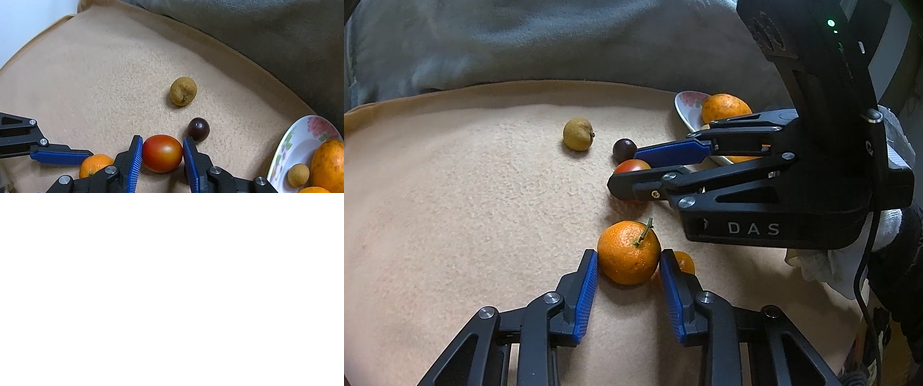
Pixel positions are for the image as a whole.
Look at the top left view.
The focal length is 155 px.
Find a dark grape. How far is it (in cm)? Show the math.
Pixel: (198, 129)
Endpoints: (190, 121), (207, 137)
Size in the image = sqrt((207 - 190)**2 + (137 - 121)**2) = 23 px
Actual size ~ 2.0 cm
Depth = focal length * actual size / size in the image = 155 * 2.0 / 23 = 13.5 cm
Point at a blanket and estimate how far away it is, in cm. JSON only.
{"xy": [97, 83], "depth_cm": 18.0}
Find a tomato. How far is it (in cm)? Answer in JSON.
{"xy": [162, 153], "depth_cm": 11.0}
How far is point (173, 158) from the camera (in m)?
0.111
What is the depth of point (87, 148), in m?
0.140
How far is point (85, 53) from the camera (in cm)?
21.2
